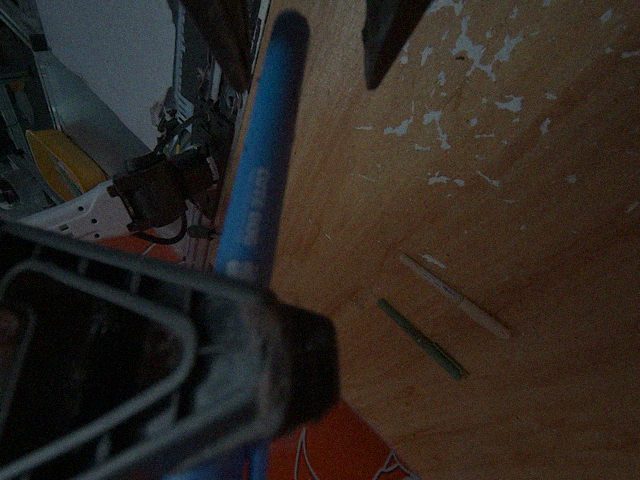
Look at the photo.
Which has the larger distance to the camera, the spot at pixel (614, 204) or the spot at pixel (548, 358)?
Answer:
spot at pixel (548, 358)
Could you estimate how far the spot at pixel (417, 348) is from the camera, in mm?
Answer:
420
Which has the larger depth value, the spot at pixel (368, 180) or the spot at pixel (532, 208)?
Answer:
spot at pixel (368, 180)
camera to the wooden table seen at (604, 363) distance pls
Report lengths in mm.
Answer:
293
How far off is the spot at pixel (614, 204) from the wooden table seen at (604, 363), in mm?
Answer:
156
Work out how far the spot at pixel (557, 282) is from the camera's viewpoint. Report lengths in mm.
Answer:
283
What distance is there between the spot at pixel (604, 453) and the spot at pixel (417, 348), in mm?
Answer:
215
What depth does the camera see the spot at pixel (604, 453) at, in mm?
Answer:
338
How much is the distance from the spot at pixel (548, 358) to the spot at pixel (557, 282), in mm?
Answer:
92
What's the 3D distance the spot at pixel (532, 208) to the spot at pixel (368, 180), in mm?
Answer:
154
